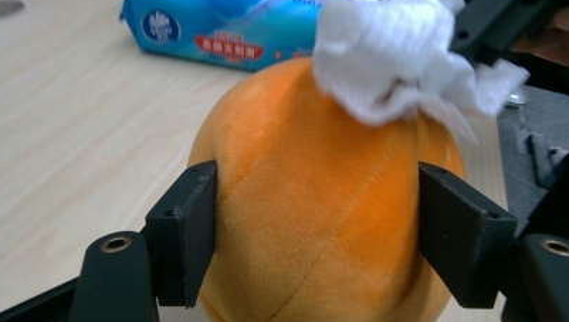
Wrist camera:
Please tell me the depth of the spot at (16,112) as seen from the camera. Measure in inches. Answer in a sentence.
The spot at (16,112) has a depth from the camera of 9.1 in.
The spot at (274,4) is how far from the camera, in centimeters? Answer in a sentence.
The distance from the camera to the spot at (274,4) is 24.5 cm.
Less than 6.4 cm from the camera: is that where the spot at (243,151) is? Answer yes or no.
no
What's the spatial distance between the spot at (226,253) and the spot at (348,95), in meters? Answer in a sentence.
The actual distance between the spot at (226,253) and the spot at (348,95) is close to 0.053 m.
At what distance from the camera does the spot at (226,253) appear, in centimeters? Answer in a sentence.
From the lens, the spot at (226,253) is about 8.4 cm away.
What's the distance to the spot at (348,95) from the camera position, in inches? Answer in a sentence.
The spot at (348,95) sits 3.1 in from the camera.
